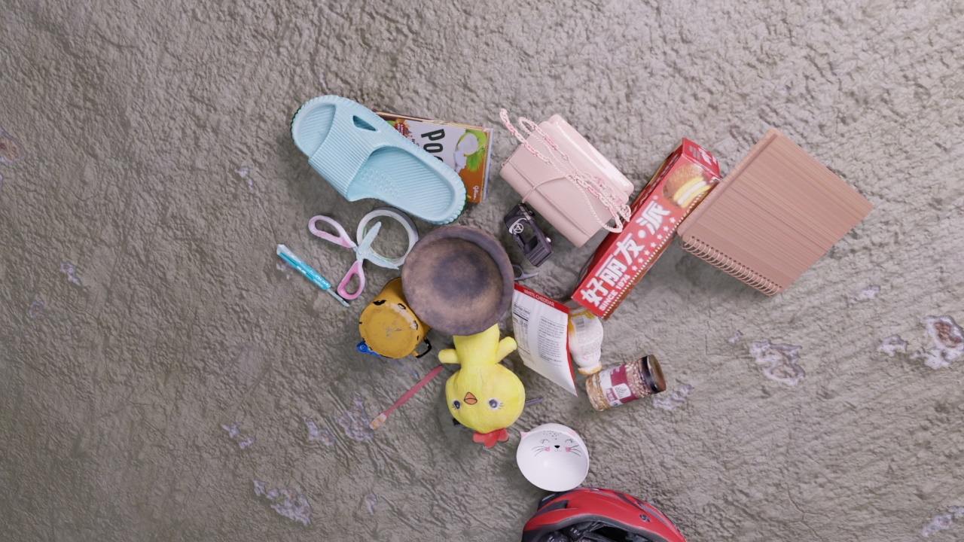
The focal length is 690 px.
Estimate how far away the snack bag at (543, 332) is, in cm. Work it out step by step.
Endpoints: (514, 283), (576, 394)
Actual span ≈ 18.5 cm
Span in the image = √((576 - 514)² + (394 - 283)²) = 127 px
Distance from the camera = focal length · actual span / span in the image = 690 · 18.5 / 127 = 100.5 cm
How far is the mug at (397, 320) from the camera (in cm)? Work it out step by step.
Endpoints: (385, 284), (427, 353)
Actual span ≈ 12.4 cm
Span in the image = √((427 - 385)² + (353 - 284)²) = 81 px
Distance from the camera = focal length · actual span / span in the image = 690 · 12.4 / 81 = 105.6 cm
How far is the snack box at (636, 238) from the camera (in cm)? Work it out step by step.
Endpoints: (708, 151), (583, 307)
Actual span ≈ 25.9 cm
Span in the image = √((708 - 583)² + (307 - 151)²) = 200 px
Distance from the camera = focal length · actual span / span in the image = 690 · 25.9 / 200 = 89.4 cm
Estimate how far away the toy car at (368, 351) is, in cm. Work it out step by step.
Endpoints: (358, 343), (419, 378)
Actual span ≈ 11.6 cm
Span in the image = √((419 - 358)² + (378 - 343)²) = 70 px
Distance from the camera = focal length · actual span / span in the image = 690 · 11.6 / 70 = 114.3 cm
